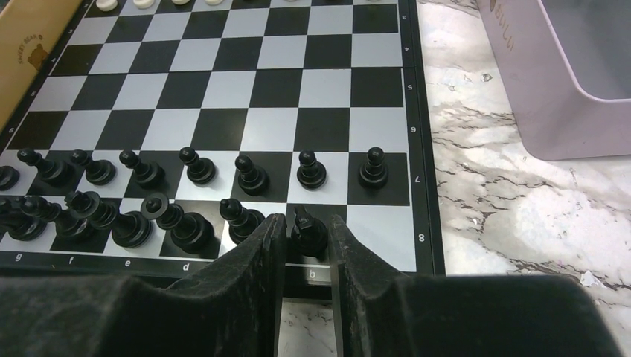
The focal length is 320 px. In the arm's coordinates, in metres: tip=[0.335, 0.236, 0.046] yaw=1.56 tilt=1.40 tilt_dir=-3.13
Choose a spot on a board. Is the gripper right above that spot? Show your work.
Board: pixel (259, 78)
Spot straight below the gripper: (305, 221)
Error right in the picture ≈ -0.034 m
Error up in the picture ≈ 0.106 m
Picture right, in the arm's axes = (cos(yaw), sin(yaw)) = (cos(1.56), sin(1.56)) = (0.011, 1.000)
Picture up, in the arm's axes = (-sin(yaw), cos(yaw)) = (-1.000, 0.011)
Move = error right × picture right + error up × picture up = -0.034 × (0.011, 1.000) + 0.106 × (-1.000, 0.011) = (-0.106, -0.033) m
Goal = tip + move = (0.335, 0.236) + (-0.106, -0.033) = (0.229, 0.203) m
Distance to move = √((-0.106)² + (-0.033)²) = 0.111 m
Lined up (within 0.02 m)? 0.111 ≥ 0.02, so no
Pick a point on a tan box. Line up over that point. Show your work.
Tan box: pixel (33, 18)
Spot straight below the gripper: (305, 221)
Error right in the picture ≈ -0.205 m
Error up in the picture ≈ 0.163 m
Picture right, in the arm's axes = (cos(yaw), sin(yaw)) = (cos(1.56), sin(1.56)) = (0.011, 1.000)
Picture up, in the arm's axes = (-sin(yaw), cos(yaw)) = (-1.000, 0.011)
Move = error right × picture right + error up × picture up = -0.205 × (0.011, 1.000) + 0.163 × (-1.000, 0.011) = (-0.165, -0.203) m
Goal = tip + move = (0.335, 0.236) + (-0.165, -0.203) = (0.170, 0.033) m
Distance to move = √((-0.165)² + (-0.203)²) = 0.262 m
Lined up before the move (within 0.02 m)? 0.262 ≥ 0.02, so no
